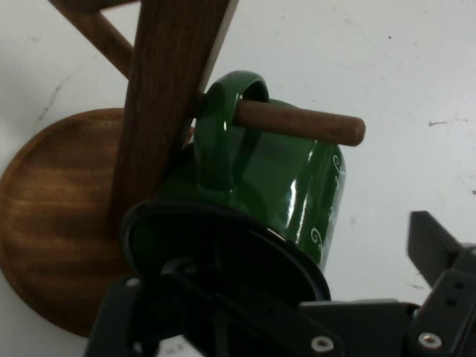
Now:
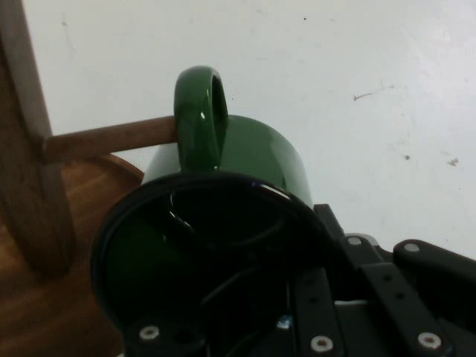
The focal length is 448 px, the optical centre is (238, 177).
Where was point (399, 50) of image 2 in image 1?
out of view
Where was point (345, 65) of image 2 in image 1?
[424, 90]
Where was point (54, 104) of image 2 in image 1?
hidden
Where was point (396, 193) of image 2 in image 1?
[460, 225]
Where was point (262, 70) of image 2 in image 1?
[345, 78]
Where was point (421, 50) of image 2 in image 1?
out of view
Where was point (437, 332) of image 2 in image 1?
on the gripper
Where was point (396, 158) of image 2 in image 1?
[462, 191]
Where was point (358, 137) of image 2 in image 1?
[429, 163]
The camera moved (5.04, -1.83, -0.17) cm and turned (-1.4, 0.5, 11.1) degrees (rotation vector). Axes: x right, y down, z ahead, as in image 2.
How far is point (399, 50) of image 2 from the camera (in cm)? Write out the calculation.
Same point in image 1: out of view, so can't triangulate
Estimated depth ≈ 47.0 cm
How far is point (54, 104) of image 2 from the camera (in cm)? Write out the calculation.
Same point in image 1: hidden, so can't triangulate
Estimated depth ≈ 33.4 cm
